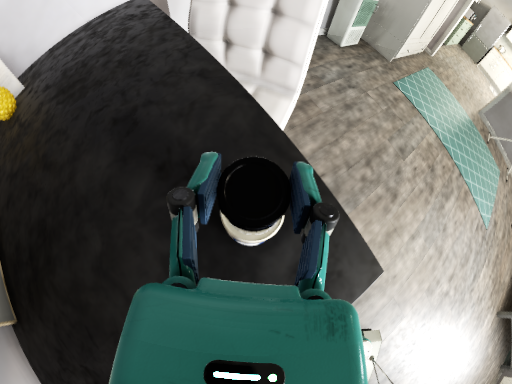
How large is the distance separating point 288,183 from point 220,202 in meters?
0.046

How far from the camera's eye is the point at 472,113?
1574mm

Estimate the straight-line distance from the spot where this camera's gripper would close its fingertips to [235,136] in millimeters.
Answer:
162

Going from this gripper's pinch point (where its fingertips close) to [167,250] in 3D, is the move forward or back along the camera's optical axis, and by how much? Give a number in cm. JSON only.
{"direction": "forward", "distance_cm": 9.2}

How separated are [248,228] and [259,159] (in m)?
0.047

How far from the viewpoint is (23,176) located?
9.19 inches

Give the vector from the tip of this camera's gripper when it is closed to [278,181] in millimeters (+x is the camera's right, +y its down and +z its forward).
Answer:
(16, -1, 2)

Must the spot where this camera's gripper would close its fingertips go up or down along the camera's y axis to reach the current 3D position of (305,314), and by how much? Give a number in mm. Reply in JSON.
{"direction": "down", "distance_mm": 40}

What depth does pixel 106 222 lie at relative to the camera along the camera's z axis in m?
0.230

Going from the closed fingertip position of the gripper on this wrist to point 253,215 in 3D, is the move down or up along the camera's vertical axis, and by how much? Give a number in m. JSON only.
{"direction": "down", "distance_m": 0.021}

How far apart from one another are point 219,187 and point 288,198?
0.045 metres

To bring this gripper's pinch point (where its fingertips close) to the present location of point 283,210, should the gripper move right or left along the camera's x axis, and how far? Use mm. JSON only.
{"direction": "right", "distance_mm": 18}

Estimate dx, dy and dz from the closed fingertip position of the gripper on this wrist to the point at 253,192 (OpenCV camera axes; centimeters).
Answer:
(-0.1, 0.7, -0.2)

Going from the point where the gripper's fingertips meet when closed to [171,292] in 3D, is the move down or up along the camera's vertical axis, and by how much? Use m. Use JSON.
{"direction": "down", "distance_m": 0.035}

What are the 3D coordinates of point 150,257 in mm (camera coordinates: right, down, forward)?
(-129, 80, 224)

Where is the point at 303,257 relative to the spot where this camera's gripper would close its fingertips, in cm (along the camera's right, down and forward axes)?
(2.4, 3.8, -4.0)

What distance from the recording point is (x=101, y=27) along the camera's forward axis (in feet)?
1.268

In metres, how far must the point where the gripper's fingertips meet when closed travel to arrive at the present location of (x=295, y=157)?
0.155

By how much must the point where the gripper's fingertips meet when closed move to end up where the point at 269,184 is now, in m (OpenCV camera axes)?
(0.010, 0.001, 0.001)

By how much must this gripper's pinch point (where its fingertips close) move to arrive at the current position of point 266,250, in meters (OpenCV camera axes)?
(0.013, 0.075, 0.101)
